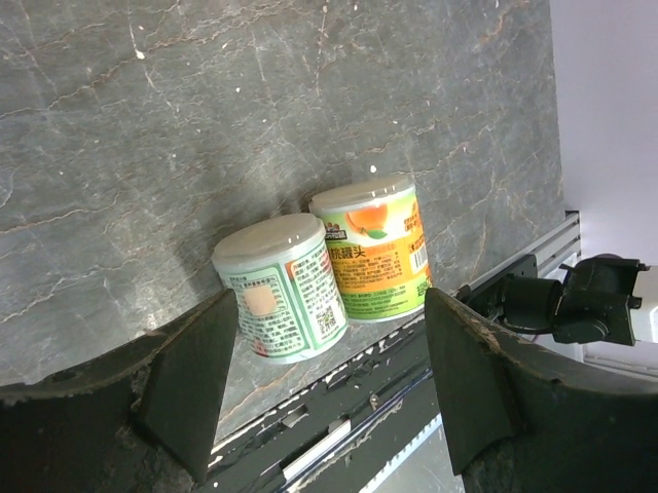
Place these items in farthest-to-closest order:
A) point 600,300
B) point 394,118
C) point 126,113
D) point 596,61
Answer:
1. point 596,61
2. point 600,300
3. point 394,118
4. point 126,113

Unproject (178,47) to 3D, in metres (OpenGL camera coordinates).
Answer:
(-0.092, 0.116, -0.234)

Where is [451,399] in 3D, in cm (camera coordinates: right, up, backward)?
(3.4, -4.4, -11.5)

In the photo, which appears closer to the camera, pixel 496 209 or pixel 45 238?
pixel 45 238

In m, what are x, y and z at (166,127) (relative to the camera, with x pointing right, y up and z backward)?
(-0.097, 0.068, -0.230)

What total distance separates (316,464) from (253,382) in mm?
93

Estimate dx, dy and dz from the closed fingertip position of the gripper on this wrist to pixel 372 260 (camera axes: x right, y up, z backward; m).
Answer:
(0.027, 0.010, -0.111)

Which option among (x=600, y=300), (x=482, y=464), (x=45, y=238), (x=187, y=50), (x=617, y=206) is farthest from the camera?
(x=617, y=206)

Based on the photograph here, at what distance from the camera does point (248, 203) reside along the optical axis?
26.8 centimetres

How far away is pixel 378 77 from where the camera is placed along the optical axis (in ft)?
1.16

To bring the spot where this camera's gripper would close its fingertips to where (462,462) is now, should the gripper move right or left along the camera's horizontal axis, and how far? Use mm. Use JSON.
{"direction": "right", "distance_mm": 37}

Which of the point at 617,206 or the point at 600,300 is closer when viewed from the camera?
the point at 600,300

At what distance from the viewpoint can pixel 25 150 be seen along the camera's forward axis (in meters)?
0.19

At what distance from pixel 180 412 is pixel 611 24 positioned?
76.5 centimetres

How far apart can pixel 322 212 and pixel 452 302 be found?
15.1 centimetres

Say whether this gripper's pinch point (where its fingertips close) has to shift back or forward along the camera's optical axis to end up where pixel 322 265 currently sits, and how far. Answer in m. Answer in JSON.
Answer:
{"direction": "forward", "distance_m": 0.078}

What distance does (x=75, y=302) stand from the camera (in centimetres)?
20.2

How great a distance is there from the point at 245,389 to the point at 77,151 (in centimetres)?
17.4

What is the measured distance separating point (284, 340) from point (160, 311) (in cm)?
7.4

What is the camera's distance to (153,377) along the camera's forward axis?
8.3cm

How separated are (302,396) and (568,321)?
30.0 cm

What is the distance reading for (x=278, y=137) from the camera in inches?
11.11

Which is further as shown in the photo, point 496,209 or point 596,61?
point 596,61

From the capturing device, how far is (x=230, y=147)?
258 millimetres

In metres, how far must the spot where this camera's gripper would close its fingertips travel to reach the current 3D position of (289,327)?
0.08

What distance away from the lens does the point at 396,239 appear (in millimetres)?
260

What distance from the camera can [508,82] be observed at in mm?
523
